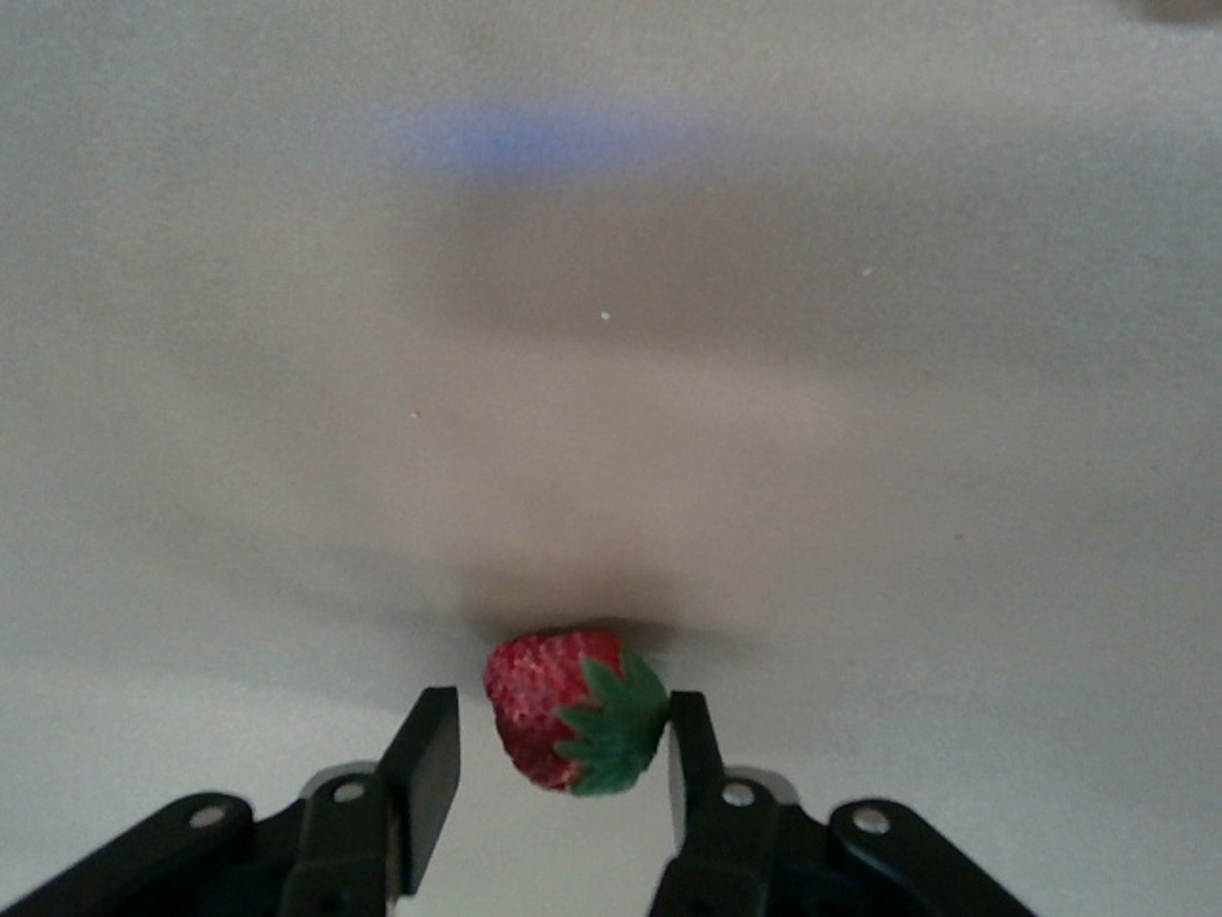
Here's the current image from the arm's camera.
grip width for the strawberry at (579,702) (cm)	3.3
